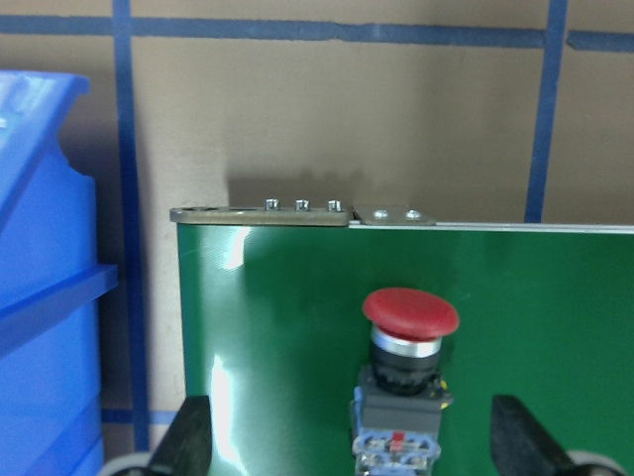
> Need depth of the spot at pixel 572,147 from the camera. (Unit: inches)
11.4
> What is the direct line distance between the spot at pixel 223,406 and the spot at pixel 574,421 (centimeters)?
18.5
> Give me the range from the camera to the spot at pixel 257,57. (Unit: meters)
0.281
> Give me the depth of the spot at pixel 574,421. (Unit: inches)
9.5
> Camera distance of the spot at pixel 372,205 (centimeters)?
29.1
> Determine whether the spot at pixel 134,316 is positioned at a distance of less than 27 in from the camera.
Yep
